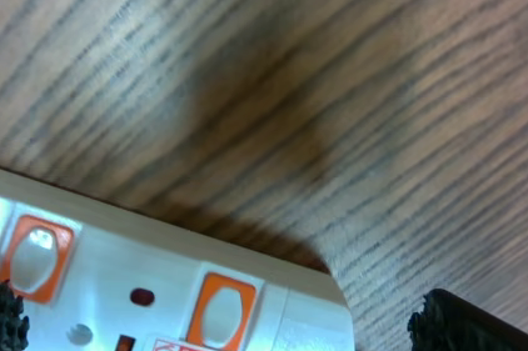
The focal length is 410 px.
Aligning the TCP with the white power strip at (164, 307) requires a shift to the left.
